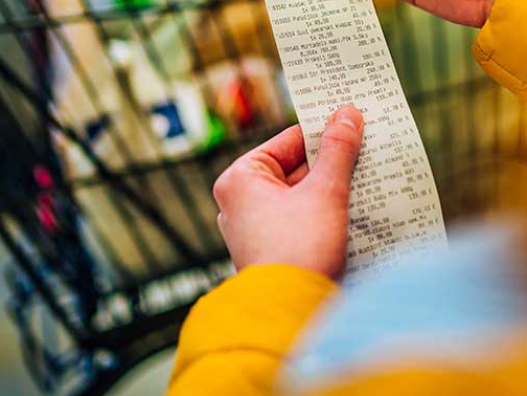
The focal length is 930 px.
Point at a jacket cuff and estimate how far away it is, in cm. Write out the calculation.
Position in the image: (253, 313)
Edge pixels: (178, 345), (330, 280)
Span in the image = sqrt((330 - 178)^2 + (345 - 280)^2) = 165 px
Physical span: about 8.5 cm
Depth = focal length * physical span / span in the image = 930 * 8.5 / 165 = 47.9 cm
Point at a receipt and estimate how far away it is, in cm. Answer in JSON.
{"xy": [340, 63], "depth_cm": 57.5}
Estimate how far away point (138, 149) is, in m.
0.939
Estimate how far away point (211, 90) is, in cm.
99.7
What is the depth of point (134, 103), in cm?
92.9
